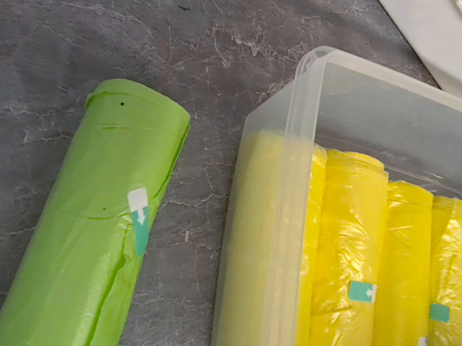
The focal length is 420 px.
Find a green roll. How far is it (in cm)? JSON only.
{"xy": [59, 326], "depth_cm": 17.1}
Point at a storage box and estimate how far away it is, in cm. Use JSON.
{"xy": [352, 88], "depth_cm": 24.0}
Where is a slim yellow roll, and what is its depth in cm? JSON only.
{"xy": [402, 298], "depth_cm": 27.1}
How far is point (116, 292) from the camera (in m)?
0.18
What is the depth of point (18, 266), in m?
0.20
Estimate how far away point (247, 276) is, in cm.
21.6
